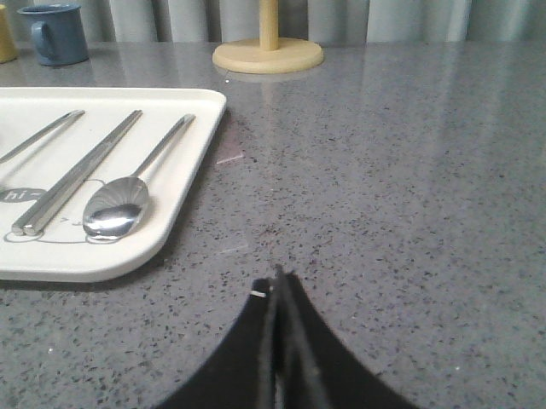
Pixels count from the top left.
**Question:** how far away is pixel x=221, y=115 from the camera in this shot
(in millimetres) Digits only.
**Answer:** 371

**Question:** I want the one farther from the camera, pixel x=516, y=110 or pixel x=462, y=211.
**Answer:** pixel x=516, y=110

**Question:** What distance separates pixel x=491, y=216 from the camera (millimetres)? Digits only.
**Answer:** 252

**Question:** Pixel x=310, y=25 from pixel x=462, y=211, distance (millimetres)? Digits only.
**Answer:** 489

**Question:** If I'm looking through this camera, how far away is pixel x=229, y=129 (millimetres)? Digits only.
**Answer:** 372

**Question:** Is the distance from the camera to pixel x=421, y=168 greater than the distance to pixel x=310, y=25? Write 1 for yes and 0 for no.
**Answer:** 0

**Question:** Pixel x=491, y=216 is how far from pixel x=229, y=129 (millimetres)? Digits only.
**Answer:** 218

